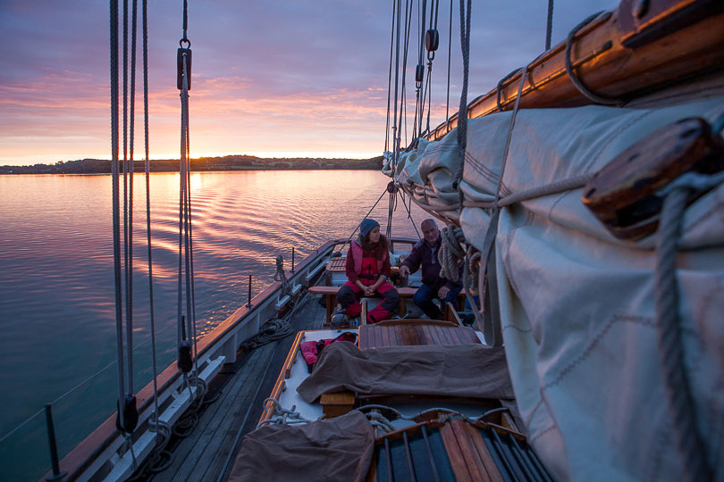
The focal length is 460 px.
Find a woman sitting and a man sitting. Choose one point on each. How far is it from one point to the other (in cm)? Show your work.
Woman sitting: pixel (368, 274), depth ≈ 468.5 cm
Man sitting: pixel (430, 272), depth ≈ 453.0 cm
Gap in the image plane ≈ 60.4 cm
Depth gap = 468.5 - 453.0 = 15.5 cm
Straight-line distance = sqrt(gap in the image plane^2 + depth gap^2) = sqrt(60.4^2 + 15.5^2) = 62.4 cm
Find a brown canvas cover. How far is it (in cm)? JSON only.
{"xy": [411, 370], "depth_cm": 286.8}
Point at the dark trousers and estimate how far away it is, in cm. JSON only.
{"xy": [379, 311], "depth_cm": 438.6}
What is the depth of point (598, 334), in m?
1.273
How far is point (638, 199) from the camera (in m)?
1.211
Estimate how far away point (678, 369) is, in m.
1.135
